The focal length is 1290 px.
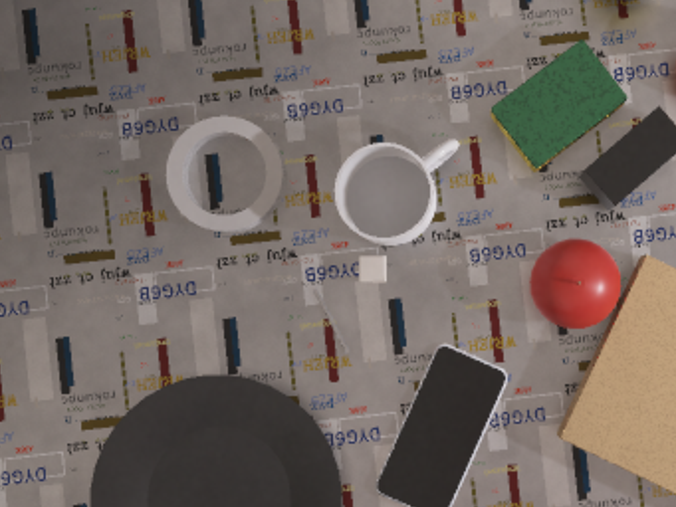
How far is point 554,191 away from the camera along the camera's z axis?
3.878 ft

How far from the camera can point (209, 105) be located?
1220 millimetres

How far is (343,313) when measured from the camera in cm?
119.8

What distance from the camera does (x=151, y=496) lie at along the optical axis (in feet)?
3.956

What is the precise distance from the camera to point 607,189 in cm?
111.6

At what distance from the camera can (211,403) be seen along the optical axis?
3.924 feet
